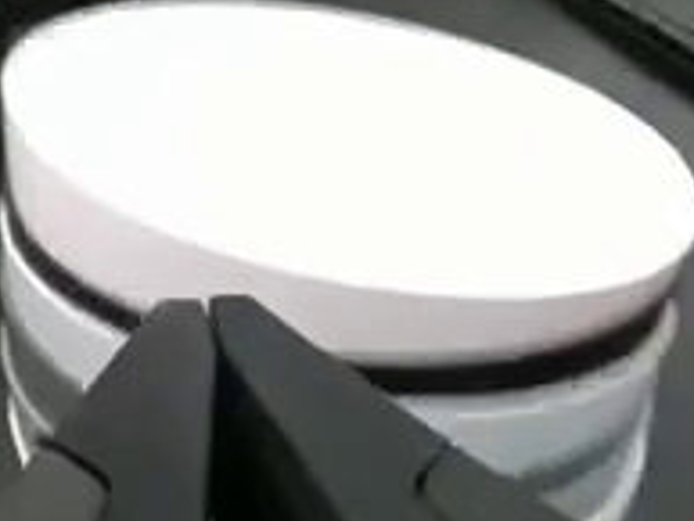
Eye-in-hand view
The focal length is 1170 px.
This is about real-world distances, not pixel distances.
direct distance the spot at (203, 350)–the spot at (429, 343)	10 cm
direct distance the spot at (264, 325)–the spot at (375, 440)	2 cm
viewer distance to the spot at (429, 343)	19 cm
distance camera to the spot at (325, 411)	8 cm
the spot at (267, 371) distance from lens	9 cm
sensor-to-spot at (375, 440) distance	8 cm
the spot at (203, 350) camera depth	9 cm
